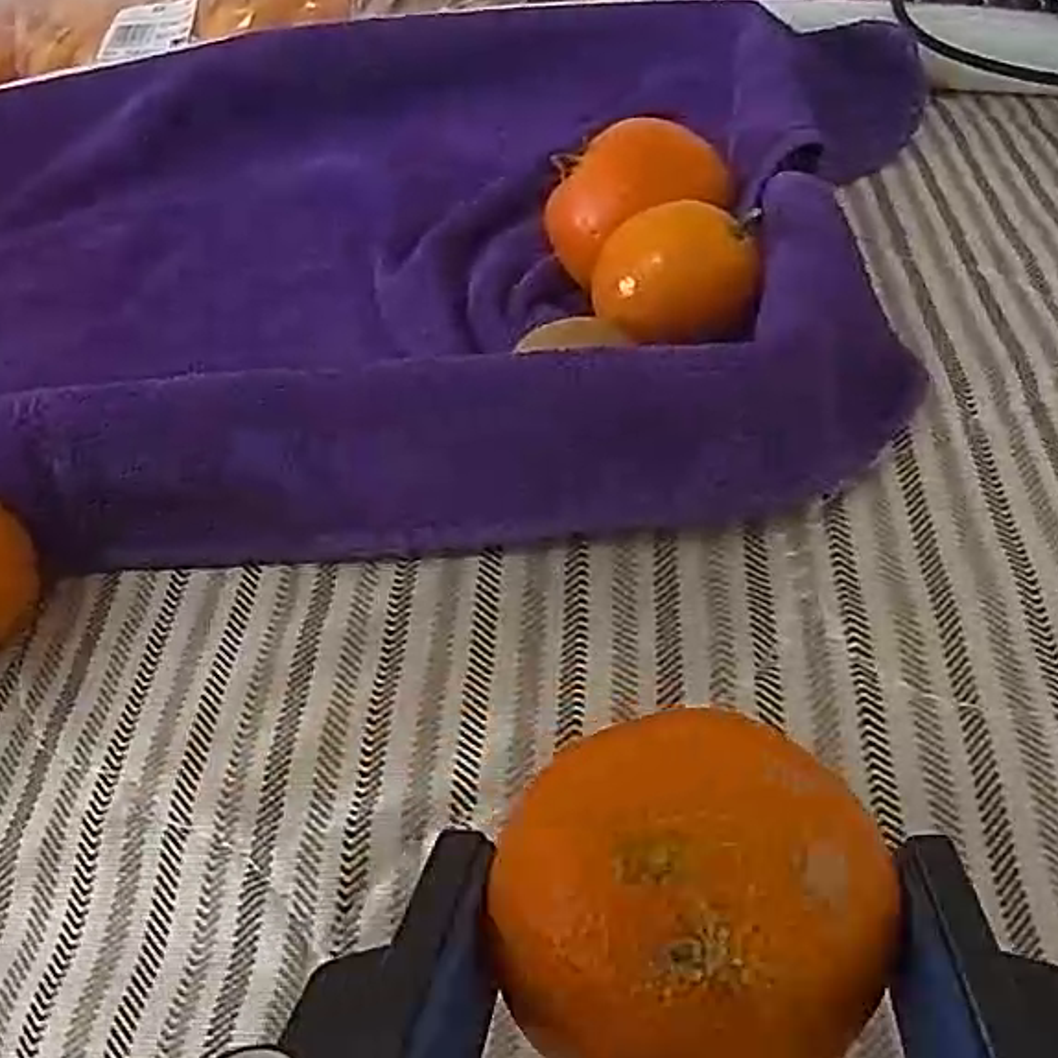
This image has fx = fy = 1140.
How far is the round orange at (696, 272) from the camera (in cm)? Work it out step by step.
True size ≈ 3.3 cm
Edge pixels: (592, 272), (760, 272)
Size in the image = 760 − 592 = 168 px
Depth = focal length × true size / size in the image = 1140 × 3.3 / 168 = 22.4 cm
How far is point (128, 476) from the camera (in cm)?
19.3
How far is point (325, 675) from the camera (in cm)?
18.7
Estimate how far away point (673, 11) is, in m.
0.323
